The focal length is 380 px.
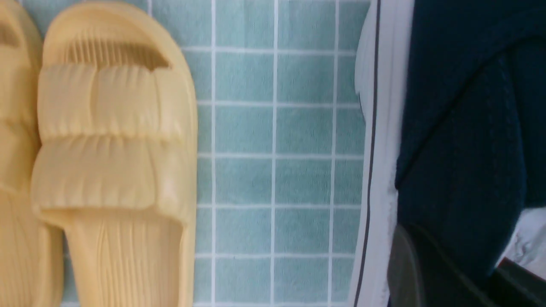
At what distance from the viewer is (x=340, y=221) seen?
315 millimetres

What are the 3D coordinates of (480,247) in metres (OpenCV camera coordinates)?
(0.051, 0.022, 0.097)

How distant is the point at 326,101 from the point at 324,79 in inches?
0.71

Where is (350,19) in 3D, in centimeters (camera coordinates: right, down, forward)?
(5.9, -11.0, 30.5)

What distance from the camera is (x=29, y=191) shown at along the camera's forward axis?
26.5 centimetres

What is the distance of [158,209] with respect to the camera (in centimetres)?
25.2

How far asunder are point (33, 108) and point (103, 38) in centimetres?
6.8

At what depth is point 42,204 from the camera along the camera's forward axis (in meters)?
0.243

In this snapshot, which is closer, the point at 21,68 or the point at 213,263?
the point at 21,68

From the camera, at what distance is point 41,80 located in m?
0.260

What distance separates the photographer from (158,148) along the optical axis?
25.7 centimetres

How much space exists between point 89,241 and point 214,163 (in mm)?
109

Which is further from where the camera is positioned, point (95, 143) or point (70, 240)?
point (70, 240)

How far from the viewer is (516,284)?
86 mm

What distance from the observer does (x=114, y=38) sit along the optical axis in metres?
0.276

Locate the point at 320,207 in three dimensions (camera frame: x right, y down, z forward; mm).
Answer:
(36, 40, 314)

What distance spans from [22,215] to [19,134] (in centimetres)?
7.1

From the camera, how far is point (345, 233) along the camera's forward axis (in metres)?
0.316

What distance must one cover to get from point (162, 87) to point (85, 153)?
0.214 ft

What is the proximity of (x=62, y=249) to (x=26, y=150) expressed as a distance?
86 millimetres

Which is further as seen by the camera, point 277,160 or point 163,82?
point 277,160
